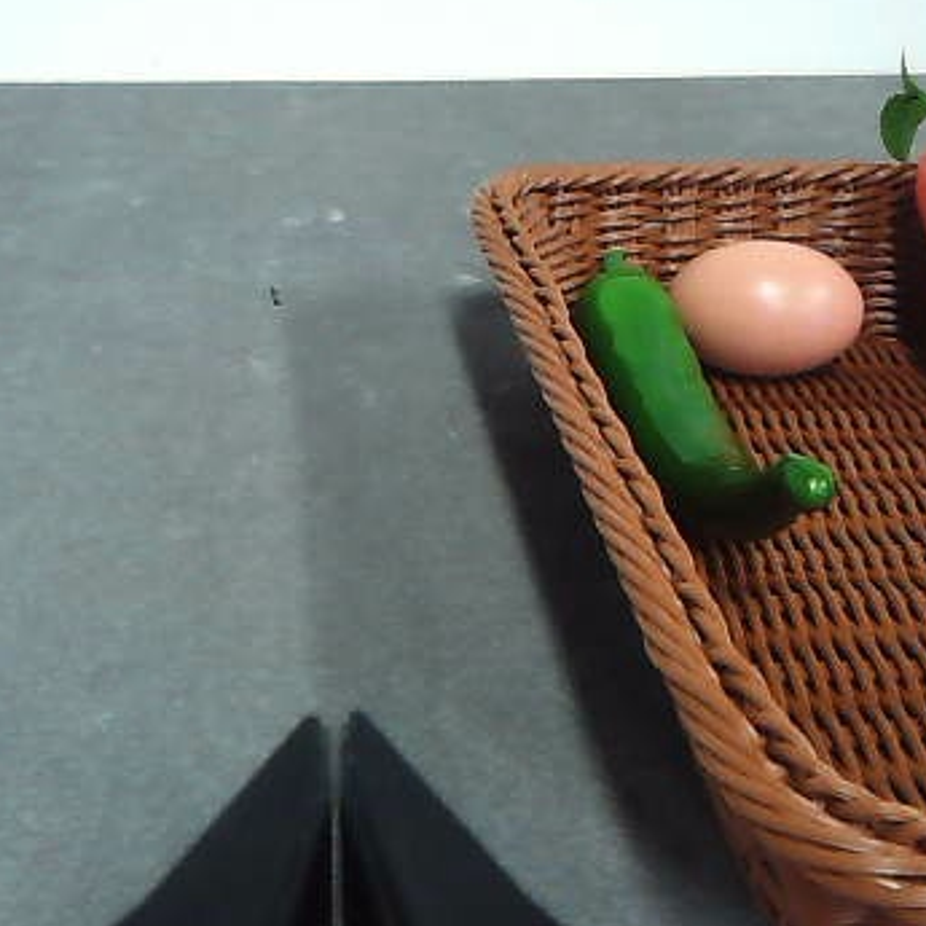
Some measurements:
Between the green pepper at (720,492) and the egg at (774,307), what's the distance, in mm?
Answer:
Straight line: 105 millimetres.
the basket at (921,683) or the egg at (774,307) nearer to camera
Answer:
The basket, it seems.
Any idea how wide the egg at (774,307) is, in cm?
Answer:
The egg at (774,307): about 5.7 centimetres.
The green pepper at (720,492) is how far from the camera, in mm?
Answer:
Somewhere near 301 millimetres.
